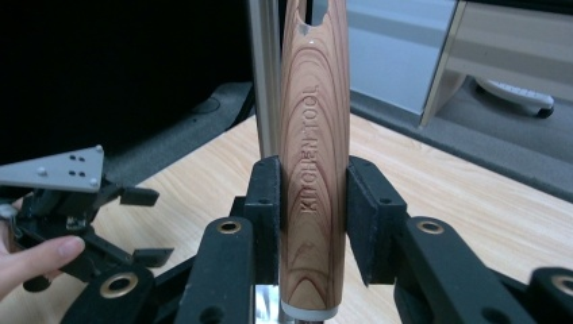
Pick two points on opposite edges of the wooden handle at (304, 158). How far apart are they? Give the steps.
Real size ≈ 2.2 cm
Edge pixels: (280, 158), (347, 160)
Apparent size = √((347 - 280)² + (160 - 158)²) = 67 px
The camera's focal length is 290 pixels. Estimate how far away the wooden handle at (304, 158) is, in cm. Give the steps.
Distance = focal length · real size / apparent size = 290 · 2.2 / 67 = 9.5 cm
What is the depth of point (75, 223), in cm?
26.5
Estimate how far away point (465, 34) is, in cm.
117.4
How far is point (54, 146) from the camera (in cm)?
117.3
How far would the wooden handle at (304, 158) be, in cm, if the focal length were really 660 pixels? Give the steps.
Distance = focal length · real size / apparent size = 660 · 2.2 / 67 = 21.7 cm
